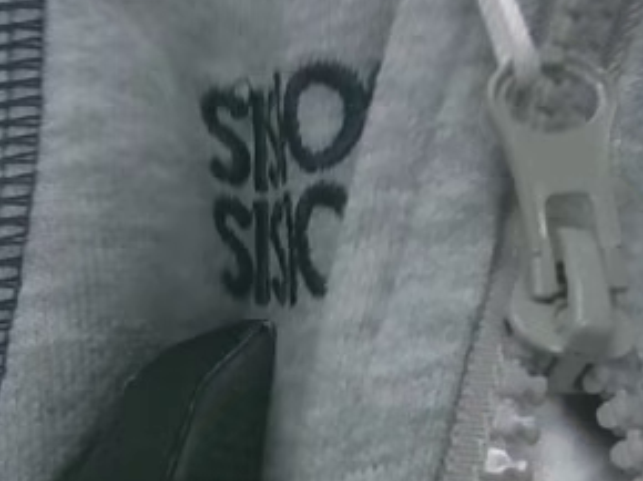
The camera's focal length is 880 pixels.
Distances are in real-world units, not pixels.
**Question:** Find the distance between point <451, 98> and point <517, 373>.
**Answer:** 0.03 meters.

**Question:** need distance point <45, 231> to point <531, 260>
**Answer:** 0.05 meters.

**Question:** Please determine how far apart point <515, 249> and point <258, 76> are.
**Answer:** 0.04 meters.

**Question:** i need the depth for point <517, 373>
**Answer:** 0.08 meters.

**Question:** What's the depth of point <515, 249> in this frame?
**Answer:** 0.09 meters.

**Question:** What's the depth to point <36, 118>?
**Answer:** 0.09 meters.

